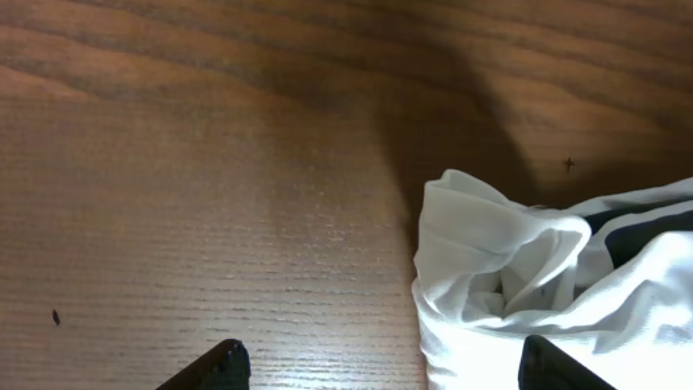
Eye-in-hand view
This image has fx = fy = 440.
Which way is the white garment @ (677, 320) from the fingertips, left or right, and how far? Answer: 4.2 inches right
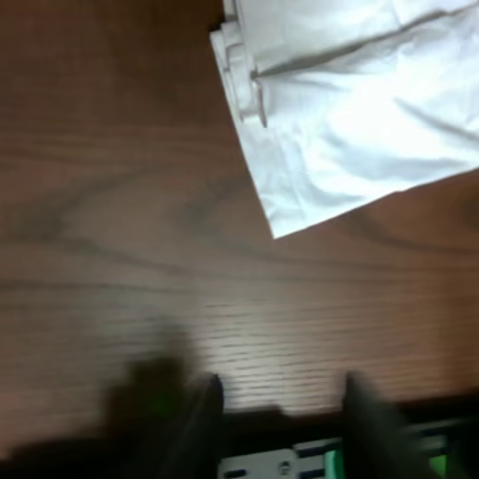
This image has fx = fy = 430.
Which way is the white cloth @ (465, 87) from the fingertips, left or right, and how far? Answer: 5.0 inches right
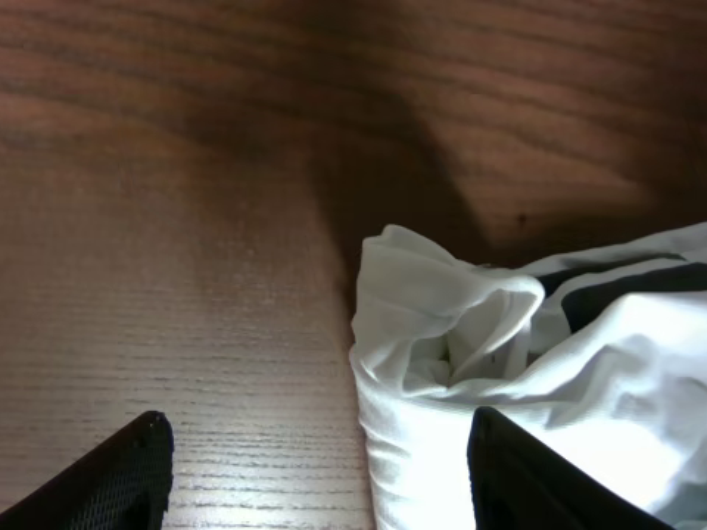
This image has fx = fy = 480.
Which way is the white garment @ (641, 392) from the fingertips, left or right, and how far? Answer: 4.1 inches right
